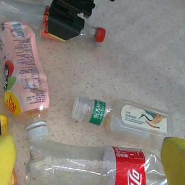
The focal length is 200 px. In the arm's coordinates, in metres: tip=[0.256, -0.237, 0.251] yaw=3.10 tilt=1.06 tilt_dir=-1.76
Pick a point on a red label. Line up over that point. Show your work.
Red label: at (129, 171)
Going straight down, the gripper lands at: (50, 180)
Offset right in the image ≈ 0.103 m
Offset up in the image ≈ 0.011 m
Image right, in the arm's axes = (cos(yaw), sin(yaw)) = (cos(3.10), sin(3.10)) = (-0.999, 0.042)
Image up, in the arm's axes = (-sin(yaw), cos(yaw)) = (-0.042, -0.999)
Move = offset right * image right + offset up * image up = 0.103 * (-0.999, 0.042) + 0.011 * (-0.042, -0.999) = (-0.103, -0.007) m
Target = tip + move = (0.256, -0.237) + (-0.103, -0.007) = (0.153, -0.244) m
Distance to move = sqrt((-0.103)^2 + (-0.007)^2) = 0.103 m
Lined up already (within 0.02 m)? 0.103 >= 0.02, so no
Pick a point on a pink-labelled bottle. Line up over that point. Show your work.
Pink-labelled bottle: at (24, 69)
Going straight down, the gripper lands at: (50, 180)
Offset right in the image ≈ -0.057 m
Offset up in the image ≈ 0.145 m
Image right, in the arm's axes = (cos(yaw), sin(yaw)) = (cos(3.10), sin(3.10)) = (-0.999, 0.042)
Image up, in the arm's axes = (-sin(yaw), cos(yaw)) = (-0.042, -0.999)
Move = offset right * image right + offset up * image up = -0.057 * (-0.999, 0.042) + 0.145 * (-0.042, -0.999) = (0.051, -0.147) m
Target = tip + move = (0.256, -0.237) + (0.051, -0.147) = (0.307, -0.384) m
Distance to move = sqrt(0.051^2 + (-0.147)^2) = 0.156 m
Lined up already (within 0.02 m)? 0.156 >= 0.02, so no
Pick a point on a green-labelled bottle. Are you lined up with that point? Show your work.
Green-labelled bottle: at (126, 116)
Going straight down, the gripper lands at: (50, 180)
Offset right in the image ≈ 0.105 m
Offset up in the image ≈ 0.088 m
Image right, in the arm's axes = (cos(yaw), sin(yaw)) = (cos(3.10), sin(3.10)) = (-0.999, 0.042)
Image up, in the arm's axes = (-sin(yaw), cos(yaw)) = (-0.042, -0.999)
Move = offset right * image right + offset up * image up = 0.105 * (-0.999, 0.042) + 0.088 * (-0.042, -0.999) = (-0.109, -0.084) m
Target = tip + move = (0.256, -0.237) + (-0.109, -0.084) = (0.147, -0.321) m
Distance to move = sqrt((-0.109)^2 + (-0.084)^2) = 0.138 m
Lined up (within 0.02 m)? 0.138 >= 0.02, so no
